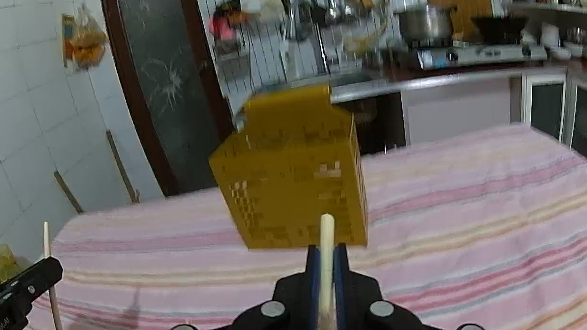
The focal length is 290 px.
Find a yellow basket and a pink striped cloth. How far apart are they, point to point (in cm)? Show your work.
Yellow basket: pixel (290, 169), depth ≈ 28.6 cm
Pink striped cloth: pixel (496, 229), depth ≈ 28.1 cm
Difference across the image ≈ 23.3 cm
Depth difference = 28.6 - 28.1 = 0.5 cm
Straight-line distance = √(difference across the image² + depth difference²) = √(23.3² + 0.5²) = 23.3 cm
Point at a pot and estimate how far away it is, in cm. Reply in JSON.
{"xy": [422, 23], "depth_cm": 105.8}
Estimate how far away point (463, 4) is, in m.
1.332
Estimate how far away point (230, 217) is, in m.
0.415
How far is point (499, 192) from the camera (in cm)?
33.3
